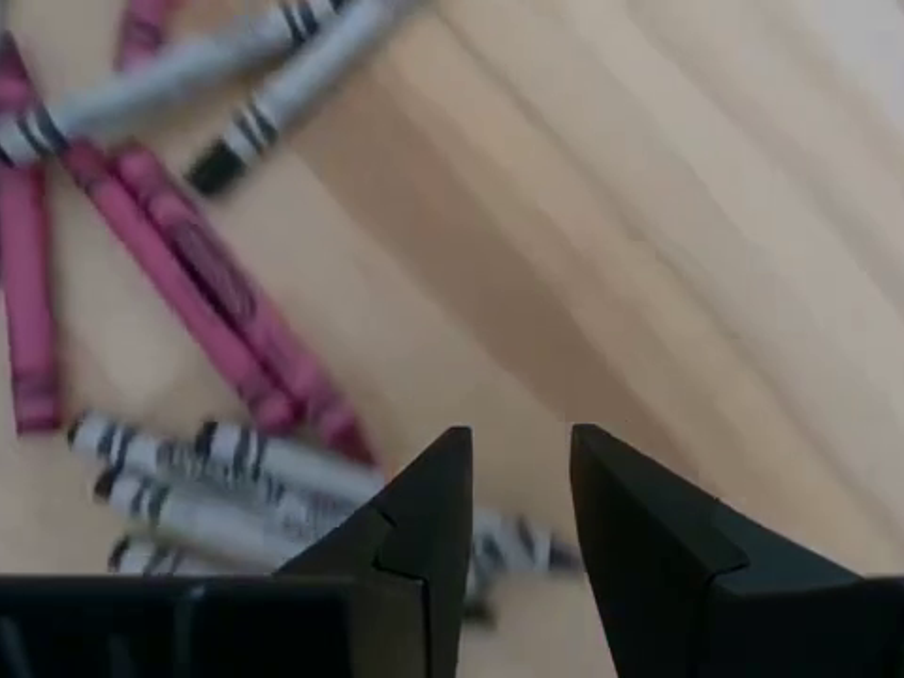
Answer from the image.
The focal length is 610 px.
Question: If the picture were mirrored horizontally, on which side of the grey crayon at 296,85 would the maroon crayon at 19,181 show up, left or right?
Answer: right

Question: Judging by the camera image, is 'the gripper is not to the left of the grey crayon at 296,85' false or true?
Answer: true

